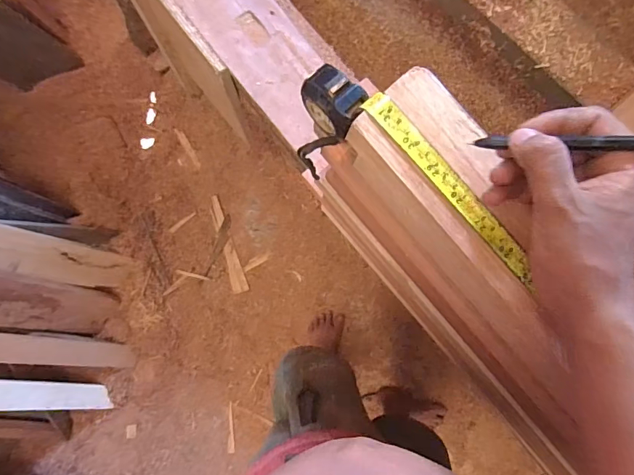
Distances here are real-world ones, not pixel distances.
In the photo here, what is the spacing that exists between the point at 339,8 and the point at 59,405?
120.2 centimetres

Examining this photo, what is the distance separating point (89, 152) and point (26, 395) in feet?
2.07

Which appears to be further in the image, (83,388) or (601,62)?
(83,388)

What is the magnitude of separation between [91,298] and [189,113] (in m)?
0.57

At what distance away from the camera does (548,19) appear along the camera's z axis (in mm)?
723

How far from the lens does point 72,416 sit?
1.27 metres

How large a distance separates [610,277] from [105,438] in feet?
4.71

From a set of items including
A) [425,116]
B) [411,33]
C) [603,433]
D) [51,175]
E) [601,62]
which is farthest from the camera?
[51,175]

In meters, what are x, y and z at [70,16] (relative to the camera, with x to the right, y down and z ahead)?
(-0.654, -0.594, 1.265)

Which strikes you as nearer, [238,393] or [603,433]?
[603,433]

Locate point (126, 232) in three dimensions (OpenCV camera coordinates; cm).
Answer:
(-51.7, -1.4, 127.2)

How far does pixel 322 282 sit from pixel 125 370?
1.992 ft

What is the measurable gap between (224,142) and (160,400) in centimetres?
77.2

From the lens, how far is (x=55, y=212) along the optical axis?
1137 mm

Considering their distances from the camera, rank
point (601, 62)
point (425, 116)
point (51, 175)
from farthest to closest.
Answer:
point (51, 175)
point (601, 62)
point (425, 116)

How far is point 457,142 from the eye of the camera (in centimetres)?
30.4

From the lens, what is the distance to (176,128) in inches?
52.48

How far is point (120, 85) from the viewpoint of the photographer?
1.26 meters

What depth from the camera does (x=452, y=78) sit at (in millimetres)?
1011

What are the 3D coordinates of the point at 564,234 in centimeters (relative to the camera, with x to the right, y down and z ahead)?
(13.6, -0.2, 22.6)

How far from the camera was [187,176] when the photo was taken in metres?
1.35

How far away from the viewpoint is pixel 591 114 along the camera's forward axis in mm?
239

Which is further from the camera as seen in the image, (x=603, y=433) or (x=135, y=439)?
(x=135, y=439)
